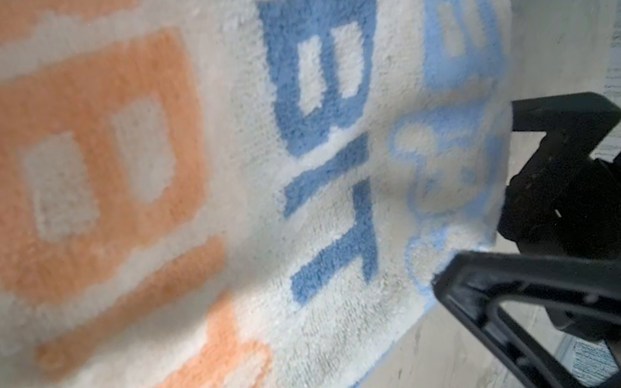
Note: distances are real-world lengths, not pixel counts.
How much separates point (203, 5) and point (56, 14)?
28mm

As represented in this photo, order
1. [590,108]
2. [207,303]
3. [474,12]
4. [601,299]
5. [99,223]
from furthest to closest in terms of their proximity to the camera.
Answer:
[590,108] > [474,12] > [601,299] > [207,303] > [99,223]

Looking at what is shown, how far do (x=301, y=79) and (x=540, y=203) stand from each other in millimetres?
149

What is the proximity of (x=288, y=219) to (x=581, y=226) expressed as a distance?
147 millimetres

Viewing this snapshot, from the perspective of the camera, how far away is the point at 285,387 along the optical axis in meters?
0.127

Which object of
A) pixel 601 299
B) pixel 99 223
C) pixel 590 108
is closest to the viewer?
pixel 99 223

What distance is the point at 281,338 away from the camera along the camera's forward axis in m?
0.123

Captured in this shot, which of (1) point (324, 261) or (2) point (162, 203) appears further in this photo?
(1) point (324, 261)

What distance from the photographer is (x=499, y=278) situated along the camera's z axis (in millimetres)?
124

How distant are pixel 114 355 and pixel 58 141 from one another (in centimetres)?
4.2

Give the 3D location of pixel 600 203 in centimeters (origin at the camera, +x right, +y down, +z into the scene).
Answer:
(11.9, 0.4, 19.5)

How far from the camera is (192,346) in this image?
101 mm

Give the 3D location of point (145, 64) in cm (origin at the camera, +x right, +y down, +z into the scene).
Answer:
(-3.2, -2.3, 8.1)

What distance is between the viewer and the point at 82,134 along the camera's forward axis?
2.95 inches

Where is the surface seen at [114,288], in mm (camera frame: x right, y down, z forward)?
(-40, 18, 84)

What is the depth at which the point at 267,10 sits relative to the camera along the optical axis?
9.8 centimetres

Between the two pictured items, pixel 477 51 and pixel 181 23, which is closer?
pixel 181 23

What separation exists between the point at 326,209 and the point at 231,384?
0.052 metres

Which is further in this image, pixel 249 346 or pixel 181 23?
pixel 249 346

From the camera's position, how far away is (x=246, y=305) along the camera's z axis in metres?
0.111

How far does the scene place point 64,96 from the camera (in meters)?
0.072

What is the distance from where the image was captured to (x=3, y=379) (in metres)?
0.071
